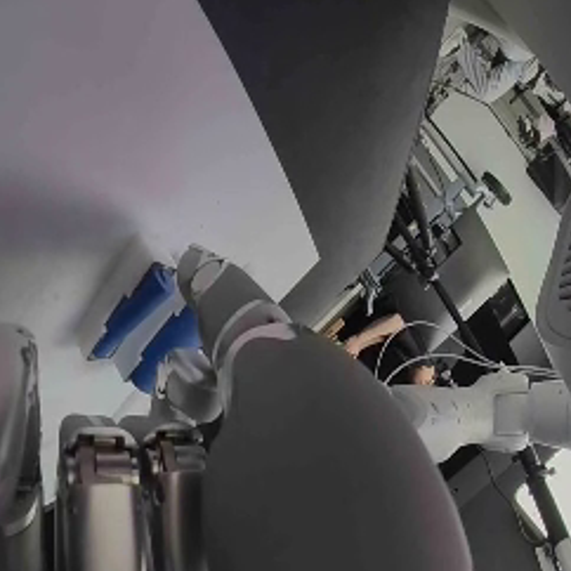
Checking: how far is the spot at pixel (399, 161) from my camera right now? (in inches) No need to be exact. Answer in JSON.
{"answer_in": 14}
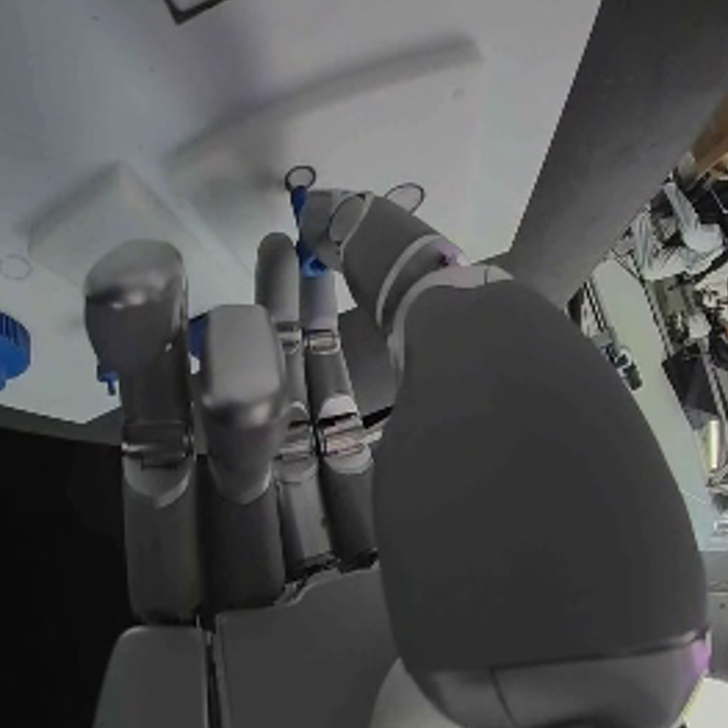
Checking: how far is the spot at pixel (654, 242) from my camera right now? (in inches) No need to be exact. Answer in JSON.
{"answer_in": 74}
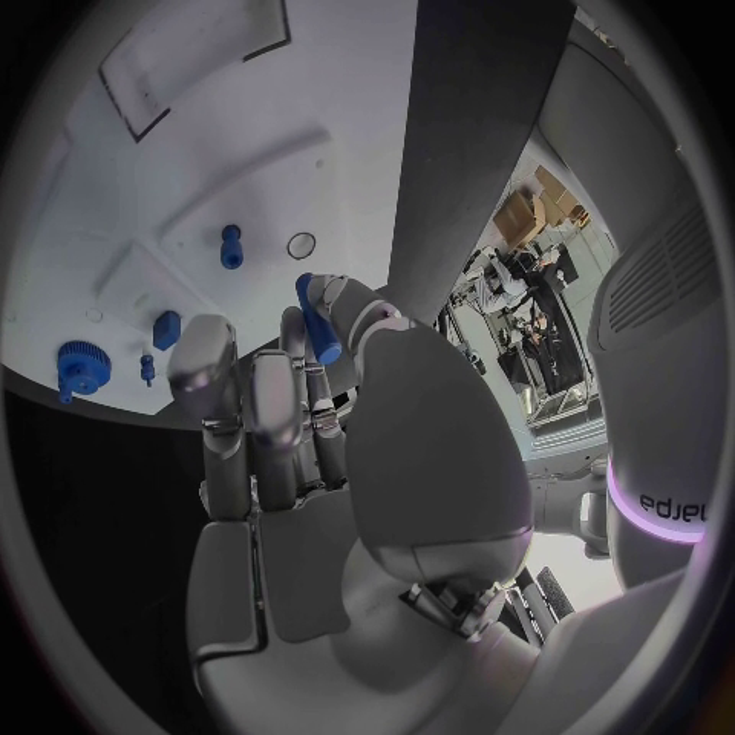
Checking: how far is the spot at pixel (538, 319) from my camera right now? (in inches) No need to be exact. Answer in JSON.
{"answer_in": 78}
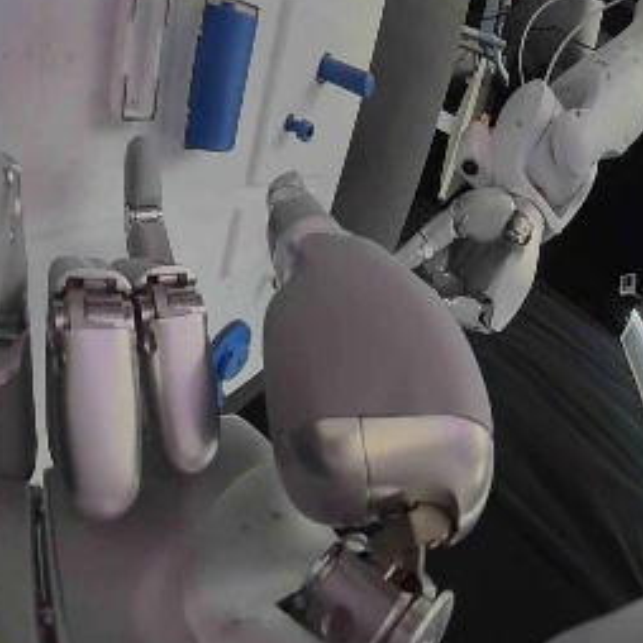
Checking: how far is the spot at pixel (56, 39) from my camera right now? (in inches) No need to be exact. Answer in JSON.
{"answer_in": 3}
